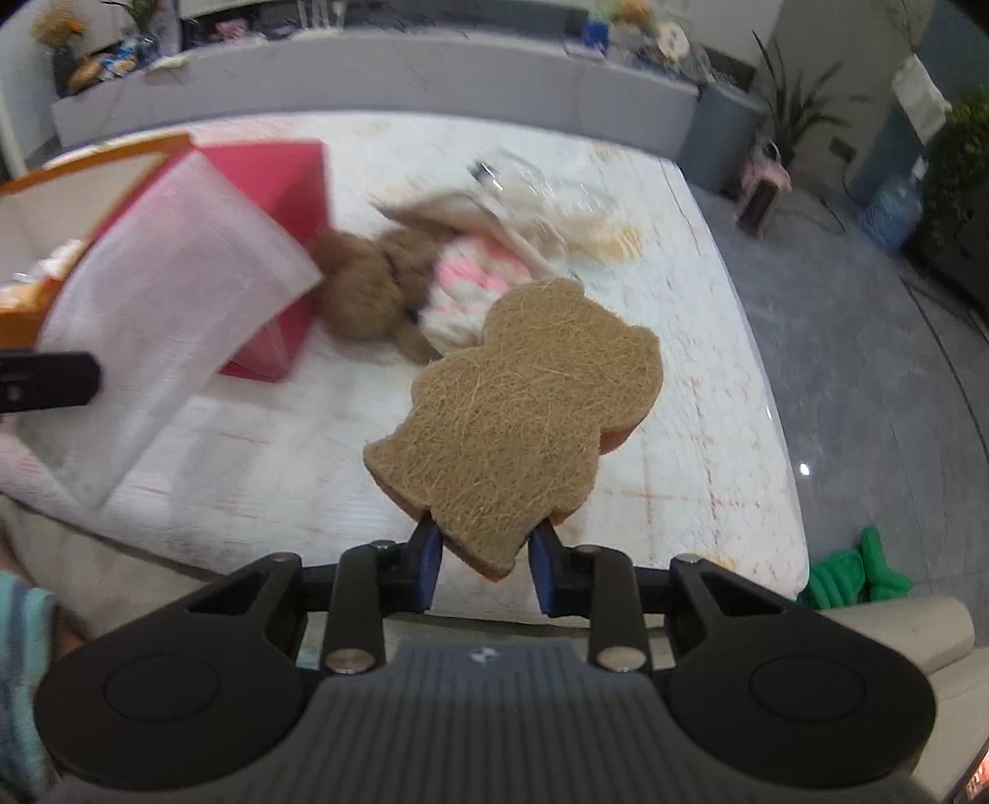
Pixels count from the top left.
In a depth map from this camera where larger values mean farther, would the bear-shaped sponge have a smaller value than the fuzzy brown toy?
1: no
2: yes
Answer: 2: yes
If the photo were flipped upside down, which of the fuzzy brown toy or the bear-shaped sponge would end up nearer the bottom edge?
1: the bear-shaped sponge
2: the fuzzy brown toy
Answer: 2: the fuzzy brown toy
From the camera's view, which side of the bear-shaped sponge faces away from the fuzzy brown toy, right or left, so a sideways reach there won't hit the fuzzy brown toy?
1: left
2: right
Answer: 2: right
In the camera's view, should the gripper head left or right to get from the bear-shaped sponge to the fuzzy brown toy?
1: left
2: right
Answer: 1: left
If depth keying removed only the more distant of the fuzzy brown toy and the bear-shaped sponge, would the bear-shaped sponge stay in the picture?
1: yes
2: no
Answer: 1: yes
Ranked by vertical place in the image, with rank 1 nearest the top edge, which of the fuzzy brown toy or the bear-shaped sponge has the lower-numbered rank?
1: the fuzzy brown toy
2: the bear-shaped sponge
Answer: 1: the fuzzy brown toy
